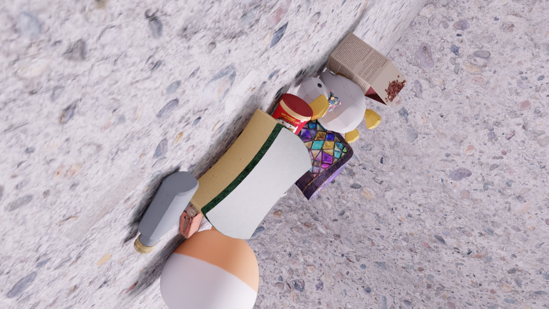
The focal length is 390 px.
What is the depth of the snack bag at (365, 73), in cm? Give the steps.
Edge pixels: (335, 48), (398, 93)
True span across the view ≈ 21.4 cm
Apparent span = √((398 - 335)² + (93 - 48)²) = 77 px
Distance = focal length · true span / apparent span = 390 · 21.4 / 77 = 108.4 cm
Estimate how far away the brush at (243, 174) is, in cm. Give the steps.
Edge pixels: (291, 130), (212, 225)
True span across the view ≈ 25.8 cm
Apparent span = √((291 - 212)² + (225 - 130)²) = 124 px
Distance = focal length · true span / apparent span = 390 · 25.8 / 124 = 81.1 cm
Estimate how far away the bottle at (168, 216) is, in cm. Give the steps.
Edge pixels: (187, 171), (139, 252)
True span across the view ≈ 15.8 cm
Apparent span = √((187 - 139)² + (252 - 171)²) = 94 px
Distance = focal length · true span / apparent span = 390 · 15.8 / 94 = 65.6 cm
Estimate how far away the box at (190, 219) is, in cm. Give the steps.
Edge pixels: (180, 233), (200, 212)
True span across the view ≈ 6.7 cm
Apparent span = √((200 - 180)² + (233 - 212)²) = 29 px
Distance = focal length · true span / apparent span = 390 · 6.7 / 29 = 90.1 cm
